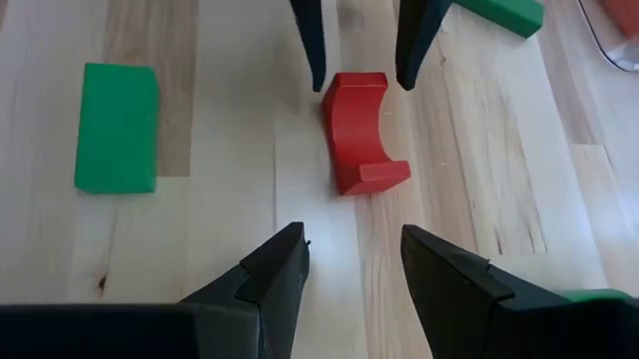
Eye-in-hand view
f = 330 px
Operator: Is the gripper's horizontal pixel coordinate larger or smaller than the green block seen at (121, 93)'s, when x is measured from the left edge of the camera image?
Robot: larger
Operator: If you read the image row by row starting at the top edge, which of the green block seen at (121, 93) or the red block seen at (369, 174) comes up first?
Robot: the green block
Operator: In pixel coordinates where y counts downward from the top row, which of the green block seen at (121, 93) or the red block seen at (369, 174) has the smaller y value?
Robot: the green block
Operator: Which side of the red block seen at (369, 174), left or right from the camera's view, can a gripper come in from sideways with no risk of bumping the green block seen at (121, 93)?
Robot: right
